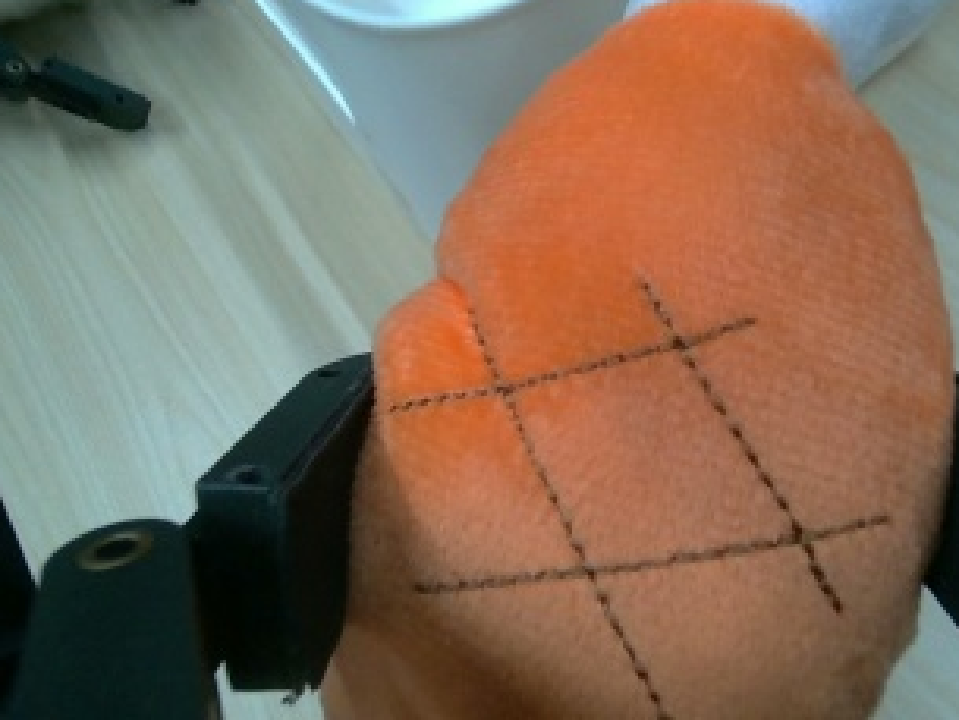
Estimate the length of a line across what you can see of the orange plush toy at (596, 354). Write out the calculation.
Real size ~ 6.1 cm
Opposite edges: (386, 323), (952, 407)
Apparent size = sqrt((952 - 386)**2 + (407 - 323)**2) = 572 px
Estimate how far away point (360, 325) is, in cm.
27.4
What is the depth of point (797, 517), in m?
0.063
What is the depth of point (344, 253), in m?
0.288
